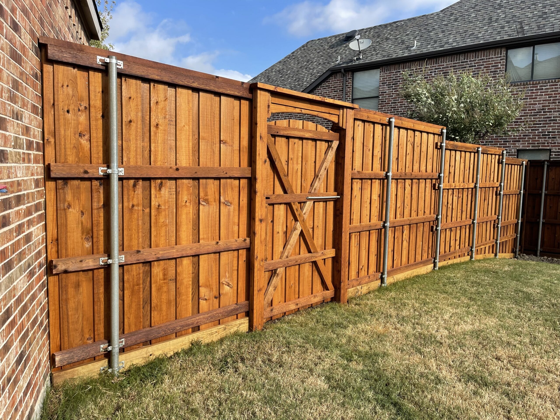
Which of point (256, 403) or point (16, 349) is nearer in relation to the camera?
point (16, 349)

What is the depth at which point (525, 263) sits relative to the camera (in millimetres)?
8867

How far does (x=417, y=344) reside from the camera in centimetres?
412

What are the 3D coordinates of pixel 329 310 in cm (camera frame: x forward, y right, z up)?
(498, 63, -128)

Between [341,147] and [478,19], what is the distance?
1250 cm

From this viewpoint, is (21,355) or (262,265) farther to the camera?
(262,265)

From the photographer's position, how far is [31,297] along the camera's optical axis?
2.44 metres

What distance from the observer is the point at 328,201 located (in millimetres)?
5117

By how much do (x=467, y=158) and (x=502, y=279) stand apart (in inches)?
101

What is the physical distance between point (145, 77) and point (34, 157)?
43.0 inches

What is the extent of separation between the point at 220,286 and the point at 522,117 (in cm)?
1221

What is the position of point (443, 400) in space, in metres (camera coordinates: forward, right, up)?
(3.07, 1.28, -1.49)

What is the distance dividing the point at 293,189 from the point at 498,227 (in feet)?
24.0

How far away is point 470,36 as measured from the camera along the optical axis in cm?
1334

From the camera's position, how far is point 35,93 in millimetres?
2576

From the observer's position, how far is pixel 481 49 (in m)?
12.7

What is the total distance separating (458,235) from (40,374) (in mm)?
7856

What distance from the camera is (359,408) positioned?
2.93 metres

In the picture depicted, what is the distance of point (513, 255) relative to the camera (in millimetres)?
10664

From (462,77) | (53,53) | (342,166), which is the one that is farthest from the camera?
(462,77)

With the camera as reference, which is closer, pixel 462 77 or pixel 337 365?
pixel 337 365

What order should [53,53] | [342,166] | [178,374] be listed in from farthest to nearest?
[342,166], [178,374], [53,53]

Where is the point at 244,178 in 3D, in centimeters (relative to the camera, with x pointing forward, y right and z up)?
(404, -37, 32)
